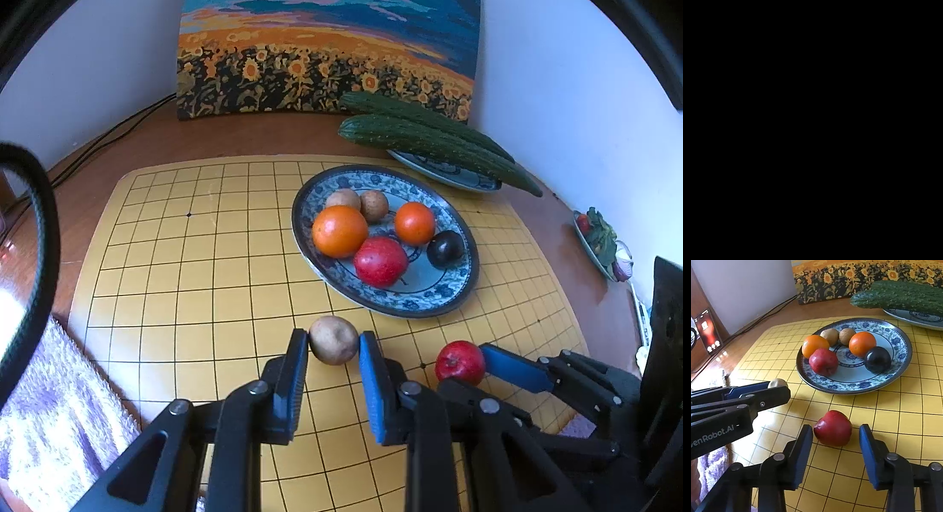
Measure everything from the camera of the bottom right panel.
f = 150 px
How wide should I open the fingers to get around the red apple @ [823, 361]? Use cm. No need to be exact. 3 centimetres
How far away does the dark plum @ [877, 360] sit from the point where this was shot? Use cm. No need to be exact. 15 centimetres
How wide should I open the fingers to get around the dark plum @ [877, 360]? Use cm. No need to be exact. 3 centimetres
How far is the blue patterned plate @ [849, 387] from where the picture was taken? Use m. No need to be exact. 0.16 metres
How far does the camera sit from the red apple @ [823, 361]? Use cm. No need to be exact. 16 centimetres
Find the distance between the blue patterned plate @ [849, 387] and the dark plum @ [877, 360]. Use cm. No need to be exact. 4 centimetres
